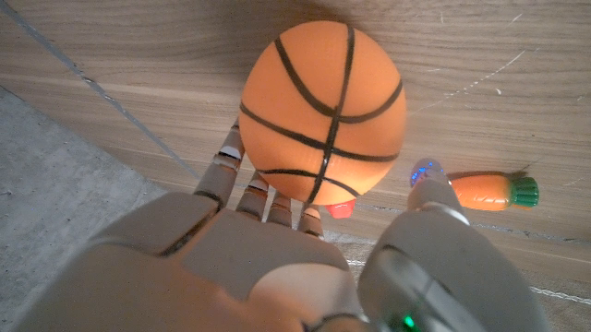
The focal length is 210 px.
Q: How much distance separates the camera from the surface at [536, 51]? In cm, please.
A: 13.6 cm.
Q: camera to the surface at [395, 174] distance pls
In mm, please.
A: 299 mm.
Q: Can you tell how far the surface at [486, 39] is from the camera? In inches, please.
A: 5.4 in.
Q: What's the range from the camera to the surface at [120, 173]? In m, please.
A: 0.524 m.
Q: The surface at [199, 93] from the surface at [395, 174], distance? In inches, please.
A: 10.9 in.
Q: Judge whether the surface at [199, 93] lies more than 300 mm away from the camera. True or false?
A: False.
